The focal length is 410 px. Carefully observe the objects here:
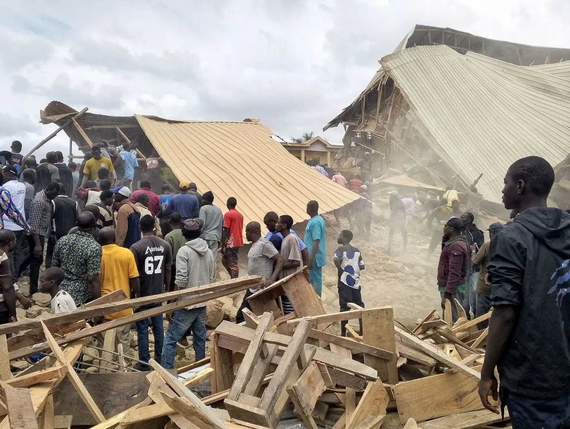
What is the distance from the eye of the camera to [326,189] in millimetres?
11336

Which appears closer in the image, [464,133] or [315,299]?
[315,299]

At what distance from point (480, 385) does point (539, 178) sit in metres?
1.15

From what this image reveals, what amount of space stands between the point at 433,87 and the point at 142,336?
17080 mm

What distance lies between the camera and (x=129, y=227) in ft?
19.9

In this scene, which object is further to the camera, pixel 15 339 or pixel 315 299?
pixel 315 299

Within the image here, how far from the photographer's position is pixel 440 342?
13.9ft

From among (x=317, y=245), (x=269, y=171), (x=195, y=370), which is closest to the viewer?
(x=195, y=370)

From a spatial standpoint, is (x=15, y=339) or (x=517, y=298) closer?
(x=517, y=298)

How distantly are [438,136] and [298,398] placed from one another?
608 inches

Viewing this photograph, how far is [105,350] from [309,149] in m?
18.9

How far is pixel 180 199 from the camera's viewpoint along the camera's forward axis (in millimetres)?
6957

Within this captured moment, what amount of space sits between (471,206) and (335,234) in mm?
6303

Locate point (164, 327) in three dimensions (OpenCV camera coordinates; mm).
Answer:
(-1808, 1703, 6207)

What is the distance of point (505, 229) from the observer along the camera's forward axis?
2.13 m

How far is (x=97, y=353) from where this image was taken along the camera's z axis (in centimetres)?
501

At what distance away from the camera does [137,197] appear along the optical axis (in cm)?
662

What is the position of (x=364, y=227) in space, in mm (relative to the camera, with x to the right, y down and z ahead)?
(2412, 399, 12461)

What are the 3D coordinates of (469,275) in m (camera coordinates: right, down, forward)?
(2.80, 0.93, 6.26)

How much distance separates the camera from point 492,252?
2.17 metres

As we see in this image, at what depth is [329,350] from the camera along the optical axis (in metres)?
3.46

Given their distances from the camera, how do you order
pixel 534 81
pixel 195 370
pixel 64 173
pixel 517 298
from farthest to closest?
1. pixel 534 81
2. pixel 64 173
3. pixel 195 370
4. pixel 517 298

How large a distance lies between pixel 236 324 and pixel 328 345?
819 millimetres
